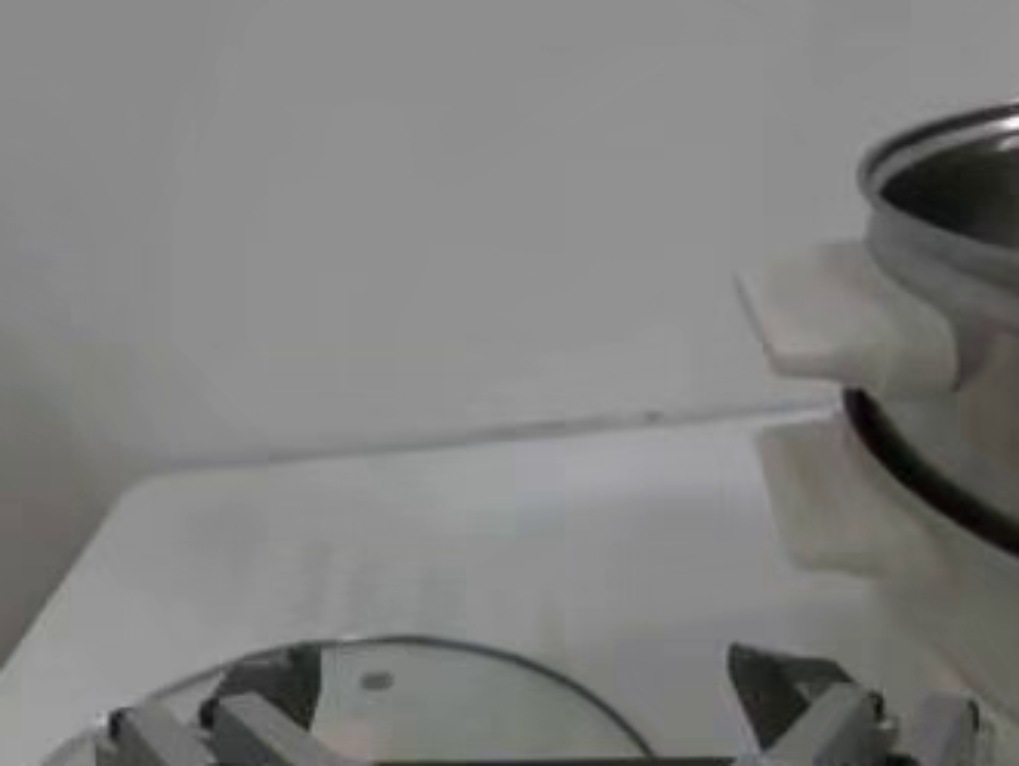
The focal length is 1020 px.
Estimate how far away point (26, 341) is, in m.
0.666
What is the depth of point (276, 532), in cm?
60.6
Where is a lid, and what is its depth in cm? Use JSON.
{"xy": [427, 699], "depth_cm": 44.3}
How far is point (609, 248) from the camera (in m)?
0.635
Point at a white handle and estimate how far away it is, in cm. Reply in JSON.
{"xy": [853, 332], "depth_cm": 26.5}
